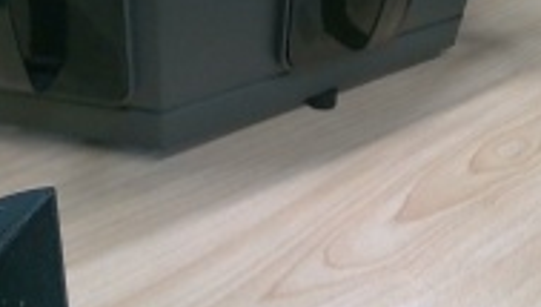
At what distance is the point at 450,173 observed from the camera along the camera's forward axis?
238 millimetres

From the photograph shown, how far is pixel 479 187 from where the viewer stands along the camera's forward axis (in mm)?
232

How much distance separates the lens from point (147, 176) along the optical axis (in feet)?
0.736

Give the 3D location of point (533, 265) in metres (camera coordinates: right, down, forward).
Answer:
(0.085, 0.036, 0.201)

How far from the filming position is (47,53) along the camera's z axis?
0.645 feet

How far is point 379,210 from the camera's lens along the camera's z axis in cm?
21.8

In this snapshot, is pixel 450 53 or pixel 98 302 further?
pixel 450 53

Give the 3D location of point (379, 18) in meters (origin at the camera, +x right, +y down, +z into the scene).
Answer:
(0.040, -0.049, 0.230)

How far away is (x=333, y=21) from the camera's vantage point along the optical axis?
0.234 meters

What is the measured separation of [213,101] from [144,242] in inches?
2.31

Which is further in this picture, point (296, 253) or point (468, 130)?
point (468, 130)

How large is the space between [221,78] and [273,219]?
54 mm

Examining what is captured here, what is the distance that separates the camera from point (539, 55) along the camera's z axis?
1.073 ft

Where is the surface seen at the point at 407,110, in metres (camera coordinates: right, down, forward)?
(0.060, -0.019, 0.274)

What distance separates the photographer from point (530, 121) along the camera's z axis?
0.273m

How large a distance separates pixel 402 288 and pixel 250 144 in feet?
0.282

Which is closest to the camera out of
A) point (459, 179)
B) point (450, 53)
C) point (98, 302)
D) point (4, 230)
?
point (4, 230)

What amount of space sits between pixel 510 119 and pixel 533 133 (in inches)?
0.50

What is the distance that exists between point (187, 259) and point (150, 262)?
1.1 centimetres

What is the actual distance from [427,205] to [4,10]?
15.0 centimetres

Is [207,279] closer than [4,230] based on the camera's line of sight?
No

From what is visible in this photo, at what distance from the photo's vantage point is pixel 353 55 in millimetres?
268

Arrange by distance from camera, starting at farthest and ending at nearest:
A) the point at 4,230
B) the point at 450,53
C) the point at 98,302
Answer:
the point at 450,53
the point at 98,302
the point at 4,230
